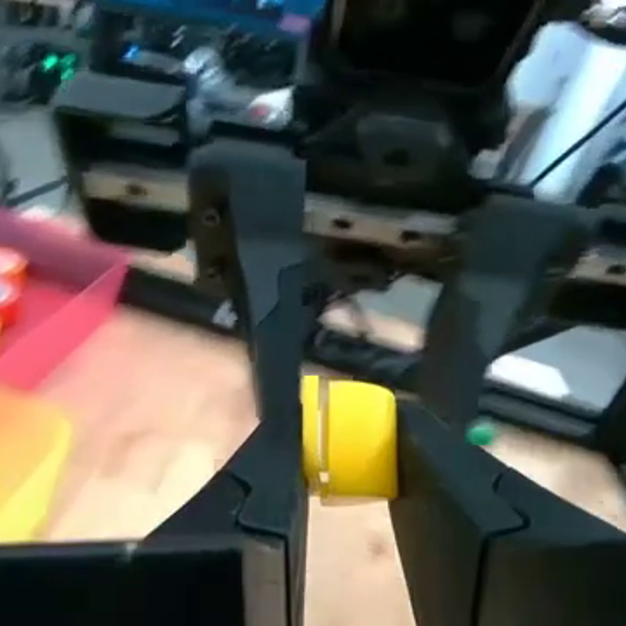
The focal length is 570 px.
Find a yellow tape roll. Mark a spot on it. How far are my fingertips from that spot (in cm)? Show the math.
Where the fingertips would meet: pixel (340, 417), depth ≈ 11.0 cm
Yellow tape roll: pixel (348, 440), depth ≈ 8.5 cm
Forward = object depth - fingertip depth = 8.5 - 11.0 = -2.5 cm
Right of the fingertips ≈ -0.1 cm
Down from the fingertips ≈ -0.1 cm
Distance = √(forward² + right² + down²) = √((-2.5)² + (-0.1)² + (-0.1)²) = 2.5 cm
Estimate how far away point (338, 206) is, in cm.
16.7
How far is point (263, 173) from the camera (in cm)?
14.3
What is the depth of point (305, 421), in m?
0.092
